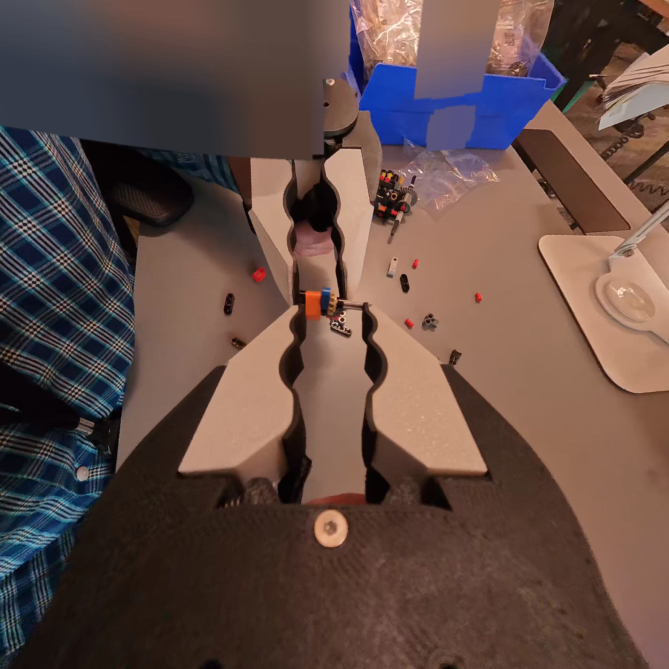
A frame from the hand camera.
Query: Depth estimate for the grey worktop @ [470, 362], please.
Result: Looks like 0.299 meters.
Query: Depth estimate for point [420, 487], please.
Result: Looks like 0.064 meters.
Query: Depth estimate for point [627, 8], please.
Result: Looks like 1.331 meters.
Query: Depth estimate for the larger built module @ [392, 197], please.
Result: Looks like 0.354 meters.
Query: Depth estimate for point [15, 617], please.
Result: Looks like 0.232 meters.
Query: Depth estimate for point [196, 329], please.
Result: Looks like 0.274 meters.
